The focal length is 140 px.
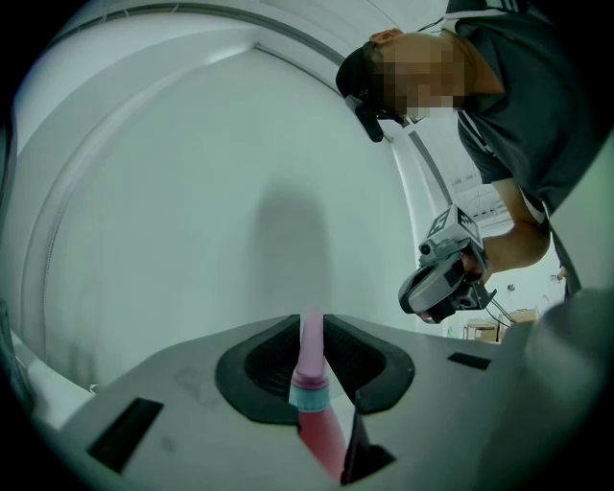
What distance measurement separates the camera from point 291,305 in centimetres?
34.3

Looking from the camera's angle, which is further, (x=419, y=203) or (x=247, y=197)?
(x=419, y=203)

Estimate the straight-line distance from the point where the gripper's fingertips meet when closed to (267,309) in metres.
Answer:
0.24

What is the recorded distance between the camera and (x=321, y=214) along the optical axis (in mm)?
459

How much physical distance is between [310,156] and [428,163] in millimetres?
1931

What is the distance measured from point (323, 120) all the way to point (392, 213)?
64.3 cm

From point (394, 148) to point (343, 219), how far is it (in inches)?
51.14

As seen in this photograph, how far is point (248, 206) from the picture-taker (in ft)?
1.10

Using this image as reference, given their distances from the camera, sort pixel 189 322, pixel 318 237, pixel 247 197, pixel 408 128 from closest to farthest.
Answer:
pixel 189 322
pixel 247 197
pixel 318 237
pixel 408 128

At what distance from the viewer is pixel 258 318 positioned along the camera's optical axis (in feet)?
0.97

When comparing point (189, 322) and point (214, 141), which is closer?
point (189, 322)

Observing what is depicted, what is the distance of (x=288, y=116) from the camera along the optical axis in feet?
1.60

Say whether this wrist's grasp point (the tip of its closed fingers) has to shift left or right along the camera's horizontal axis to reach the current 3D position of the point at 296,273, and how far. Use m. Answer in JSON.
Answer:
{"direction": "left", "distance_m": 0.037}

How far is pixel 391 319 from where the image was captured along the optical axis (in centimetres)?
57.2

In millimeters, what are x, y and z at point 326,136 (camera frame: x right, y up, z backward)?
(88, 516, -590)

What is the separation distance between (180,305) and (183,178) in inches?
10.92

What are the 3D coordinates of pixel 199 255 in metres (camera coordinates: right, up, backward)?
(-0.223, -0.021, -0.256)

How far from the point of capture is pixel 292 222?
39.4 centimetres

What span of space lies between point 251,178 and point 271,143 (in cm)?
17.0

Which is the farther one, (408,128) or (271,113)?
(408,128)

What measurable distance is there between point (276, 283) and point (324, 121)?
0.81 m

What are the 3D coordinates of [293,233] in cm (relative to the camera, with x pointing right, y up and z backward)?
(-4.0, 3.2, -38.9)

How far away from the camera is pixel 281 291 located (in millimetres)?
338

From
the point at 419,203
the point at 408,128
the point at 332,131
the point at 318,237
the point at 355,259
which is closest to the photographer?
the point at 318,237

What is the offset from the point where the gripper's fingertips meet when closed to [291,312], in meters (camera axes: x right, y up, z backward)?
(-0.050, -0.113, -0.229)

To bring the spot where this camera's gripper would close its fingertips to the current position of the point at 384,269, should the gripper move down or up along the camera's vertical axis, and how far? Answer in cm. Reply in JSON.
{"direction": "down", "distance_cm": 5.7}

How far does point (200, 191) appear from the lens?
276mm
